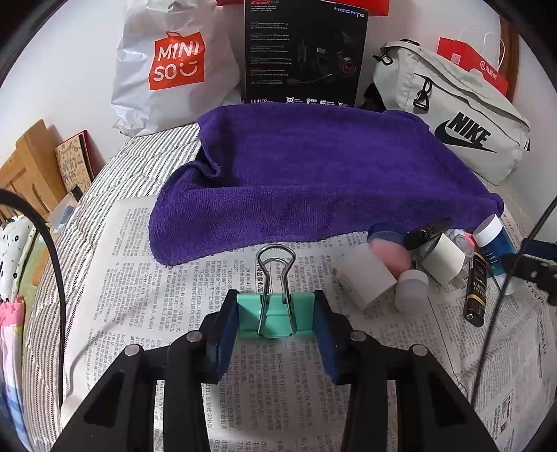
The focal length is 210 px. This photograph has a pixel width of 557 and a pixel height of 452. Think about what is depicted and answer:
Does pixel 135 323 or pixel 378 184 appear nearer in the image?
pixel 135 323

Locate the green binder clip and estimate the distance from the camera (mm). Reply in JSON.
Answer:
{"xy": [274, 314], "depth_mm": 107}

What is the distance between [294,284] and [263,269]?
22 mm

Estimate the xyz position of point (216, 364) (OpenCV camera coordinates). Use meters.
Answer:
(-0.021, 0.044, 0.065)

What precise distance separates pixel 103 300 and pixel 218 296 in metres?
0.094

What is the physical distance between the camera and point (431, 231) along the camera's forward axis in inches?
4.77

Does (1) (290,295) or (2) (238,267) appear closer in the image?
(1) (290,295)

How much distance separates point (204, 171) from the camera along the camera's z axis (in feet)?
0.511

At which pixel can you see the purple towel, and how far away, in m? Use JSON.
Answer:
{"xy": [313, 174], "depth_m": 0.201}

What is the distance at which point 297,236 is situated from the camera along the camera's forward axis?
0.152 m

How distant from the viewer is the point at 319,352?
10.6 centimetres

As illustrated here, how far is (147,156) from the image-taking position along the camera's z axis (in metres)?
0.248

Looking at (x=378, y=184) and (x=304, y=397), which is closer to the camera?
(x=304, y=397)

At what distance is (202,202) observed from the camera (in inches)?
5.16

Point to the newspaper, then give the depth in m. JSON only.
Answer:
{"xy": [156, 299], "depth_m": 0.124}

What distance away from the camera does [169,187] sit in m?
0.139

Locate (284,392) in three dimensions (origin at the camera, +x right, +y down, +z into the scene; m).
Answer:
(0.005, 0.079, 0.091)

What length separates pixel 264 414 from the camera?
3.26 inches

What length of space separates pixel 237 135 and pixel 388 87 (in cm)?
32.4

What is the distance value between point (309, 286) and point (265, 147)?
173mm
